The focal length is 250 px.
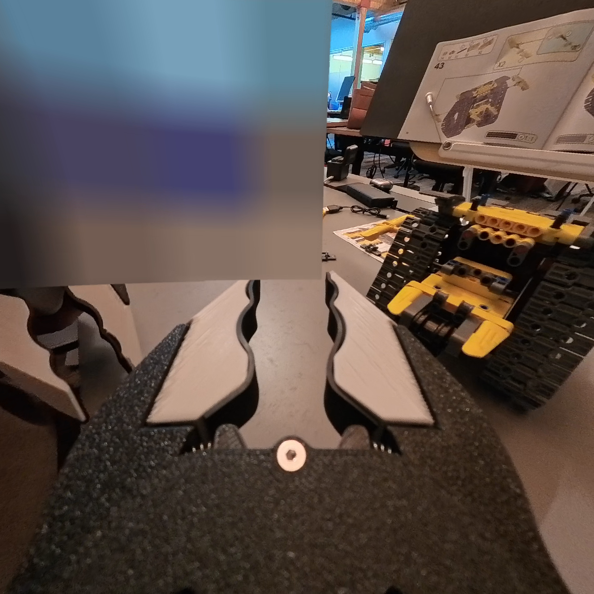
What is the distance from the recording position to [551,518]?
141mm

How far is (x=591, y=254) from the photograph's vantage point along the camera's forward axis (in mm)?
152

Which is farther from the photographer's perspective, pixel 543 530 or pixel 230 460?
pixel 543 530

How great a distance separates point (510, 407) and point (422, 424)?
0.639ft

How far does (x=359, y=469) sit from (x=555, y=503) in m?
0.190

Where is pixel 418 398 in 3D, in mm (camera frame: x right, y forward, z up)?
(33, 68, -28)

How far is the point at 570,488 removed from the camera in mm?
152

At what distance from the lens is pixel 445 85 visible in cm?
35.4

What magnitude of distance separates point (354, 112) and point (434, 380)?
2501mm

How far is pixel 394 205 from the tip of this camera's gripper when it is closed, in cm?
49.2

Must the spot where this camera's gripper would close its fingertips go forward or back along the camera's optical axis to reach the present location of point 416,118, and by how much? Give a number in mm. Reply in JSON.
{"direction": "forward", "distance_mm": 230}

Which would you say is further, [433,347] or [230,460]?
[433,347]

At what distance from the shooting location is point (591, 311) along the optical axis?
0.492ft

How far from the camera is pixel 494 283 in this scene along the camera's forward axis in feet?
0.552

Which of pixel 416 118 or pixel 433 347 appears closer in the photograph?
pixel 433 347

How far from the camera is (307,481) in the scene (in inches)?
1.93

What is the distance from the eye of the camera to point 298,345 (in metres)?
0.242

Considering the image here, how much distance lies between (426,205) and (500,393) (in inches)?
19.58

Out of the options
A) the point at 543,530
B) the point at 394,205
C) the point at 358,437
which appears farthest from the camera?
the point at 394,205

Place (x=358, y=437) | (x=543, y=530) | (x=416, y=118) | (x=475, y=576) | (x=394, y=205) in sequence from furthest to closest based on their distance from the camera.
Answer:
(x=394, y=205) → (x=416, y=118) → (x=543, y=530) → (x=358, y=437) → (x=475, y=576)

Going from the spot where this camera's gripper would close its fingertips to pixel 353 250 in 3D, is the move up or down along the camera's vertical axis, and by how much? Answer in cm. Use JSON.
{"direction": "up", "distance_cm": 6.0}

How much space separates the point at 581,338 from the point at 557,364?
0.021 m

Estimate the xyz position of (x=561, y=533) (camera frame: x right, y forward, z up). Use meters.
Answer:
(0.144, 0.136, -0.129)

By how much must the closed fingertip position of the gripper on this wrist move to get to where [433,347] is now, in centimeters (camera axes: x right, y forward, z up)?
(8.9, 0.9, -4.7)

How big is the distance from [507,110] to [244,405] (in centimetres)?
43.9

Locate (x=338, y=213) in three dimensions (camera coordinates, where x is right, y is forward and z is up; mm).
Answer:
(89, 533, 177)

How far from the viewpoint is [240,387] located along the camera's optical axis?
7.0 cm
